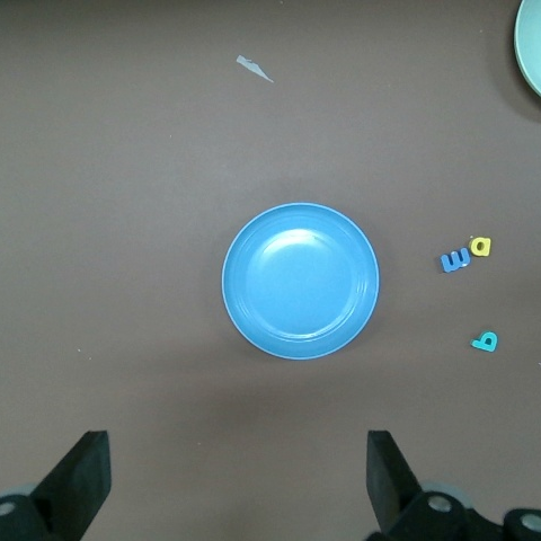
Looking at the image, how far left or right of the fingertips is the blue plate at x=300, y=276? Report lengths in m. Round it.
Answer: 0.05 m to the right
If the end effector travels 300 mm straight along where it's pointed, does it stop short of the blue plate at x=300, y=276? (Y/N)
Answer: Y
